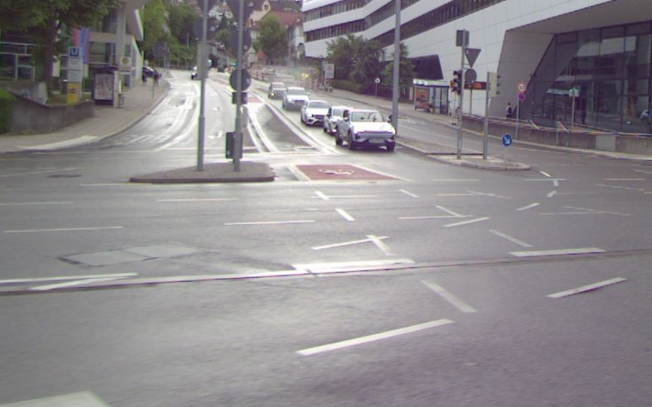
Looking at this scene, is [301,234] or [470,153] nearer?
[301,234]

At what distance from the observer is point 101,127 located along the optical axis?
37.6 metres

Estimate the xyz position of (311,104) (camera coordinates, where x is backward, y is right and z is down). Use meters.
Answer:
(-45.52, -0.82, -5.83)

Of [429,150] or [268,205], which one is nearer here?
[268,205]

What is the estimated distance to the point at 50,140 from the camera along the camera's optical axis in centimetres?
3133

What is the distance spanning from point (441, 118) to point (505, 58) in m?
14.1

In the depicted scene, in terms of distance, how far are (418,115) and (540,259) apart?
150 ft

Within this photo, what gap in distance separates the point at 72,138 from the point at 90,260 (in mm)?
25259

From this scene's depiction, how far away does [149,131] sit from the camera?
37.9 m

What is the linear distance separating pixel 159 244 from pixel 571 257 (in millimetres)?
5443

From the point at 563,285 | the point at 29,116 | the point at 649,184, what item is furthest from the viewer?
the point at 29,116

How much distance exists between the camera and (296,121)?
44.5 meters

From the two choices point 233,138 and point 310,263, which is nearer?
point 310,263

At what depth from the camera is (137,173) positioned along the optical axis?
18303mm

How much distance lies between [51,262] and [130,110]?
39.8 metres

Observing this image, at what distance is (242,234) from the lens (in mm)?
10956

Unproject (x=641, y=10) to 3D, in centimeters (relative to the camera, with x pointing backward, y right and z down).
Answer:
(-4934, 2210, -1296)

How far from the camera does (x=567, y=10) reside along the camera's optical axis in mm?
51335

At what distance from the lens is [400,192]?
52.8 feet

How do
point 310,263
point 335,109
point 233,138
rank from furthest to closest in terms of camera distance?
point 335,109, point 233,138, point 310,263

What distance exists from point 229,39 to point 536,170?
9.91 metres

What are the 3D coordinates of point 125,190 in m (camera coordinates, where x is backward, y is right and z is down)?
(-16.09, -4.14, -0.28)

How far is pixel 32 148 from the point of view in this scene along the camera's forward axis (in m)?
28.7
